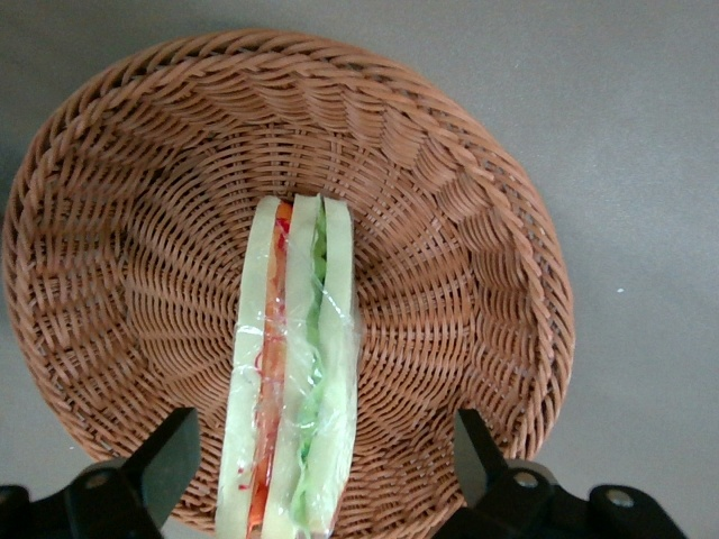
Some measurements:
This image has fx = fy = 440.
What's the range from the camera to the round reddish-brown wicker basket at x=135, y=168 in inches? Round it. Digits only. 9
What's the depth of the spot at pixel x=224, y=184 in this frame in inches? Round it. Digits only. 9
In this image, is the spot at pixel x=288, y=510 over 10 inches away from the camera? No.
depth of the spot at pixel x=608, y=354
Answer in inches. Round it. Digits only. 10
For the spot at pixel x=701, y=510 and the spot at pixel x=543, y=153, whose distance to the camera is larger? spot at pixel x=701, y=510
